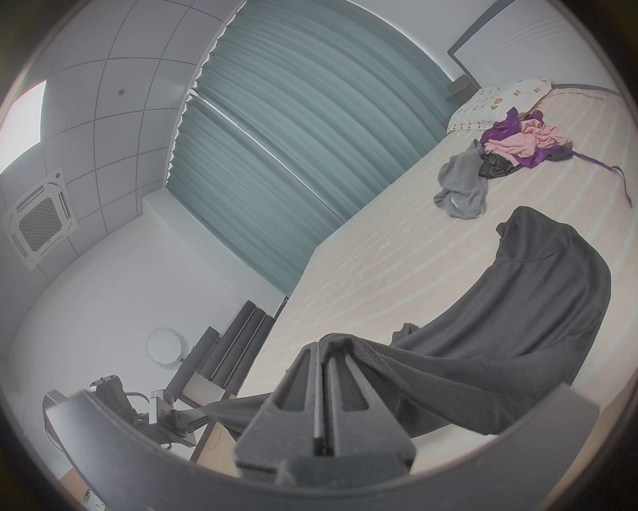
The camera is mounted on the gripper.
Subtracting the depth of point column 326, row 117 from that of point column 223, row 392 gives 0.42 m.
From the lens, point column 288, row 247 is about 2.23 m away.
The depth of point column 412, row 280 is 0.41 m.
